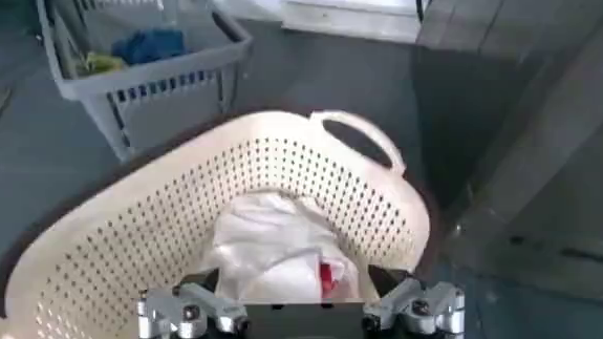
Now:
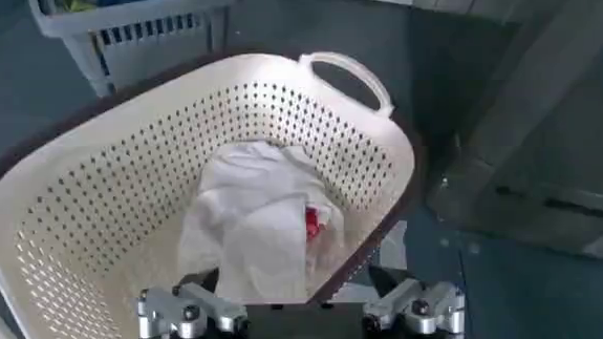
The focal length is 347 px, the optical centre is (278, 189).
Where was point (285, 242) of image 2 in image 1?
[300, 300]
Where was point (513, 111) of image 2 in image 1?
[524, 166]
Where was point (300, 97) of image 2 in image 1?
[311, 151]
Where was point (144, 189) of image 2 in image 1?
[158, 245]
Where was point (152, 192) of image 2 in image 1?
[166, 248]
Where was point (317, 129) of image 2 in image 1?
[328, 182]
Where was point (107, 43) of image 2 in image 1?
[123, 101]
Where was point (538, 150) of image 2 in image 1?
[552, 202]
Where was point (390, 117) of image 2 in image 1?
[403, 175]
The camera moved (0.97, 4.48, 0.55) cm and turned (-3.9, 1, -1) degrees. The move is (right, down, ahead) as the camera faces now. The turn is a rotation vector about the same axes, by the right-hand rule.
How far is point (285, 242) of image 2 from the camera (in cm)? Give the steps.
In image 1: (300, 300)
Lens distortion: small
Without the rotation = (300, 300) rotated by (3.9, -1, 1) degrees = (292, 275)
Disparity in y = 275 - 242 = 33 px
Pixels from centre = 275 - 189 = 86 px
Depth = (focal length * move down - pixels from centre * move ahead) / disparity = (347 * 4.48 - 86 * 0.55) / 33 = (1554.56 - 47.3) / 33 = 1507.26 / 33 = 45.7 cm
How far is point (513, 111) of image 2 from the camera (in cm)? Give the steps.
In image 1: (524, 166)
Lens distortion: small
Without the rotation = (524, 166) rotated by (3.9, -1, 1) degrees = (517, 147)
Disparity in y = 147 - 111 = 36 px
Pixels from centre = 147 - 189 = -42 px
Depth = (focal length * move down - pixels from centre * move ahead) / disparity = (347 * 4.48 - (-42) * 0.55) / 36 = (1554.56 - (-23.1)) / 36 = 1577.66 / 36 = 43.8 cm
